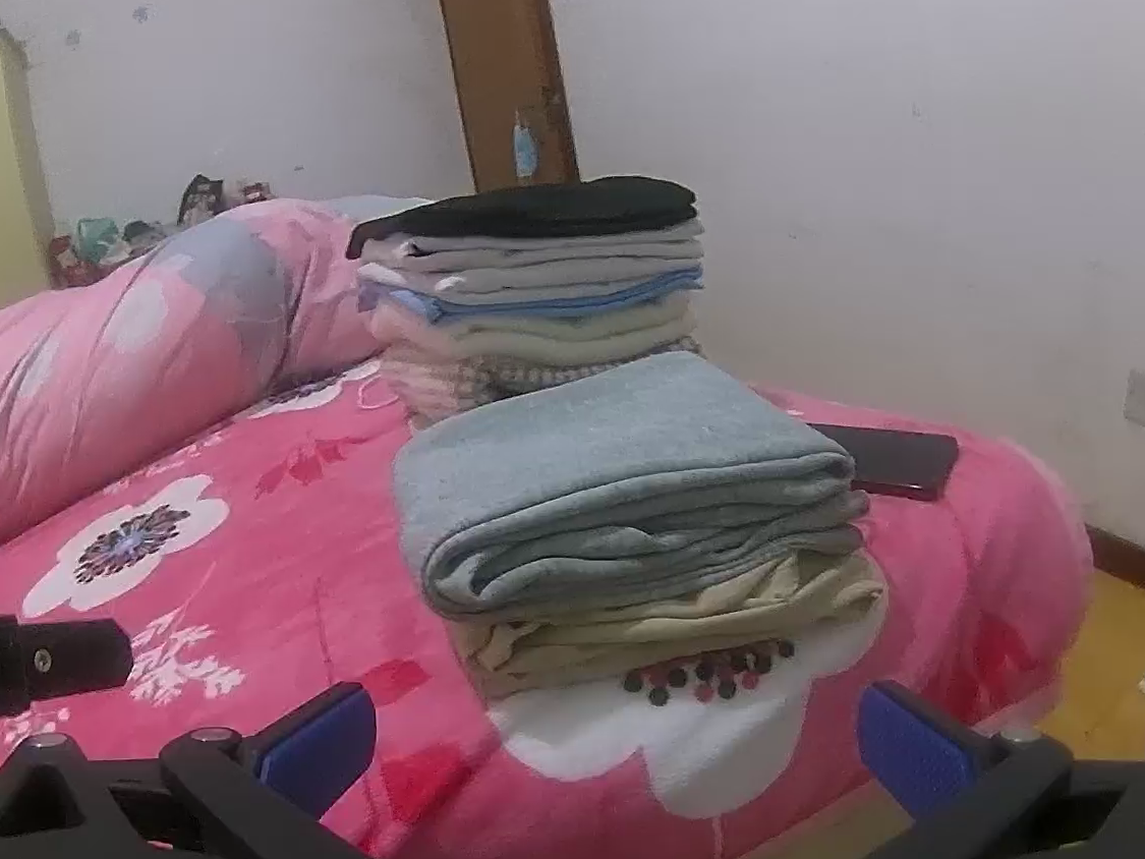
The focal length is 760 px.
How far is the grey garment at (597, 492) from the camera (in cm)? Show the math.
True size ~ 23.1 cm
Edge pixels: (401, 541), (824, 436)
Size in pixels = sqrt((824 - 401)**2 + (541 - 436)**2) = 436 px
Depth = focal length * true size / size in pixels = 760 * 23.1 / 436 = 40.3 cm
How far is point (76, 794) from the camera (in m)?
0.064
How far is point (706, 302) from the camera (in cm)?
189.1
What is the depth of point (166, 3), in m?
1.907
